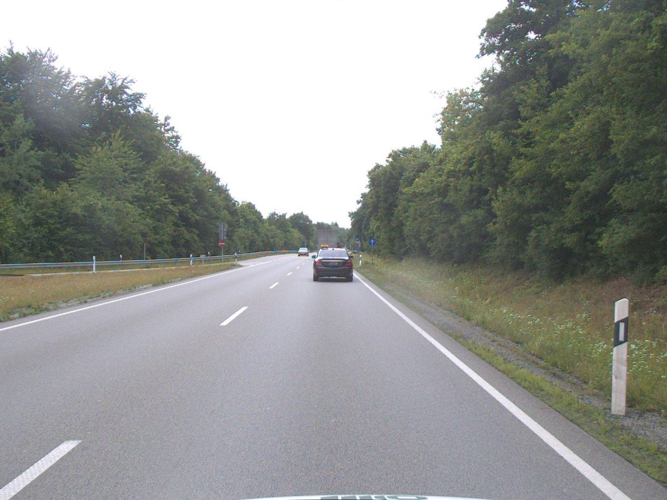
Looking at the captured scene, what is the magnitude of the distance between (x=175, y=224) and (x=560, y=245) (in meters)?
58.7

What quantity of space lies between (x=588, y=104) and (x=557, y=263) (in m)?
4.65

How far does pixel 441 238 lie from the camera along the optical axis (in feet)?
119

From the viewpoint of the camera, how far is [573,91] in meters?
18.2

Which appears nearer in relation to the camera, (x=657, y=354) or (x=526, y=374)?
(x=526, y=374)

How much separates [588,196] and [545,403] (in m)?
12.6

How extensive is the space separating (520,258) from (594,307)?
33.3 feet

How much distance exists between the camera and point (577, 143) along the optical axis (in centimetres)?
1690

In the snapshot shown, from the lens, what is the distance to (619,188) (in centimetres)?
1491

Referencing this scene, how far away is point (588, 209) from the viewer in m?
18.4

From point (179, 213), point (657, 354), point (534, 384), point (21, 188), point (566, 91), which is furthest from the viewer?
point (179, 213)

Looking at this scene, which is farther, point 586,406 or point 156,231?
point 156,231

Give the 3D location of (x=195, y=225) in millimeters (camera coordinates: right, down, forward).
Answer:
(-15792, -2728, 77136)

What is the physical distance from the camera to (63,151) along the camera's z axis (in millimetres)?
73587

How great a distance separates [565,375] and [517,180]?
14.5m

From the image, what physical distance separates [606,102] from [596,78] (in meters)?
1.76

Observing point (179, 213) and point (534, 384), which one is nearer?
point (534, 384)

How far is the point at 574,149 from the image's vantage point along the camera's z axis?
733 inches

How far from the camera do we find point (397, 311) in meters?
16.5

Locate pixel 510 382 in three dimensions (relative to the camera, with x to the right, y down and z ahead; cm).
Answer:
(207, 148, 784)

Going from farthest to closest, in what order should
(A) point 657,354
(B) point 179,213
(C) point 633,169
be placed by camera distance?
(B) point 179,213 → (C) point 633,169 → (A) point 657,354

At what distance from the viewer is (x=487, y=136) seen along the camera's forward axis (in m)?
23.8

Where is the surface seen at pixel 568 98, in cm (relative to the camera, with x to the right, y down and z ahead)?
(668, -410, 1905)
